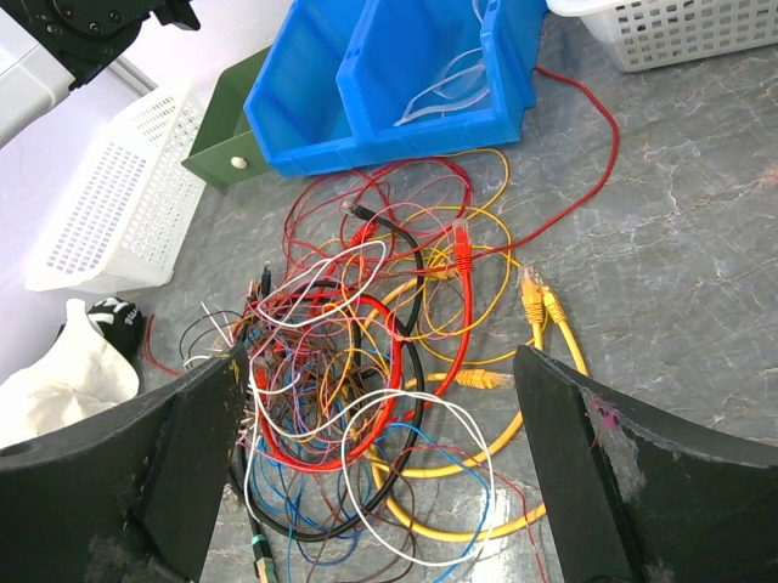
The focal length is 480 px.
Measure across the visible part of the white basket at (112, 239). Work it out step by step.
Real size ≈ 34.5 cm
Edges: (91, 291), (178, 86)
Apparent size = √((178 - 91)² + (291 - 86)²) = 223 px
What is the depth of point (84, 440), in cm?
7.9
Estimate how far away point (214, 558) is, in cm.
43.4
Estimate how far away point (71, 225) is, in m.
0.771
